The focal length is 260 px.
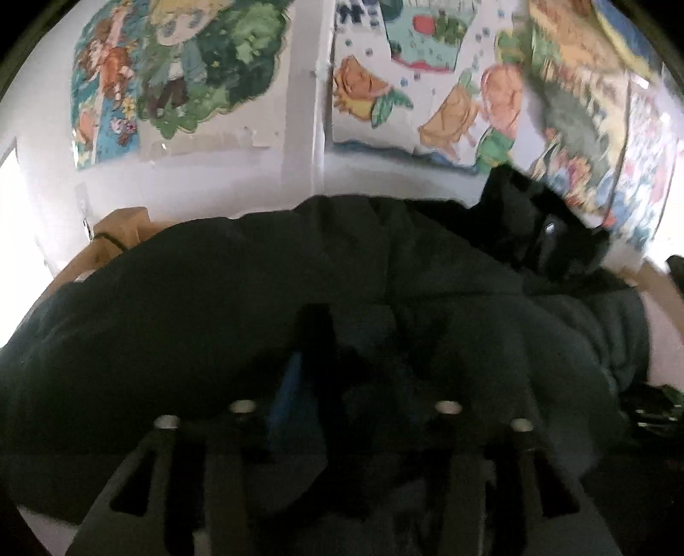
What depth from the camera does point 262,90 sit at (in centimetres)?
24.1

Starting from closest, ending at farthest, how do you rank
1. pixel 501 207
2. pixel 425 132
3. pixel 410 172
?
1. pixel 501 207
2. pixel 425 132
3. pixel 410 172

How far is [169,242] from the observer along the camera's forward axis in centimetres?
15.2

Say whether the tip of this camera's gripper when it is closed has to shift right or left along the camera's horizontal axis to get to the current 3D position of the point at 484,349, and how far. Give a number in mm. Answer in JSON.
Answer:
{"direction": "right", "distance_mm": 85}

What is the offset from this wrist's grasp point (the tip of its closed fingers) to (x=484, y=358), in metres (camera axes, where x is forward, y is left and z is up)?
(0.004, -0.084, -0.007)

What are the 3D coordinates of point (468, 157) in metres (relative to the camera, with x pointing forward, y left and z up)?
(0.288, -0.167, 0.172)

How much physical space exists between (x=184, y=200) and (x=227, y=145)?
0.113m

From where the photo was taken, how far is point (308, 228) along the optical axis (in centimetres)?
19.6

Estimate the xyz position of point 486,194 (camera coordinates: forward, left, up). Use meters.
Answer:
(0.237, -0.153, 0.099)

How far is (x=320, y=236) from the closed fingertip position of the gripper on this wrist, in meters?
0.098

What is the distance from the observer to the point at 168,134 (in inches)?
10.33

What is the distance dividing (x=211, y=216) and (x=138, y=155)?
0.171m

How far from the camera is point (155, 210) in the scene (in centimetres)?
33.3

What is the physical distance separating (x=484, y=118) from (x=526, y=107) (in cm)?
8.0

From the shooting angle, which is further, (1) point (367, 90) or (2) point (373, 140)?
(2) point (373, 140)

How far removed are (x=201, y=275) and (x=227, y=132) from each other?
24.3cm

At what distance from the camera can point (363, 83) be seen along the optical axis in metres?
0.236

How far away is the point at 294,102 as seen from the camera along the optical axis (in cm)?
25.3

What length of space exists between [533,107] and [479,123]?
106 mm

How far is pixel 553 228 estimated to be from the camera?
0.227m

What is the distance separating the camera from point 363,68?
225 mm

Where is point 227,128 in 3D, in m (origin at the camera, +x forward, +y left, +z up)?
(0.269, 0.148, 0.204)

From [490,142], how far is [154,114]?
0.472m

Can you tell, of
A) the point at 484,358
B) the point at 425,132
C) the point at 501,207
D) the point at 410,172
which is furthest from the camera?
the point at 410,172

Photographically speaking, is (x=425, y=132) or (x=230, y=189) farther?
(x=230, y=189)

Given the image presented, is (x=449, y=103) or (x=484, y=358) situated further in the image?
(x=449, y=103)
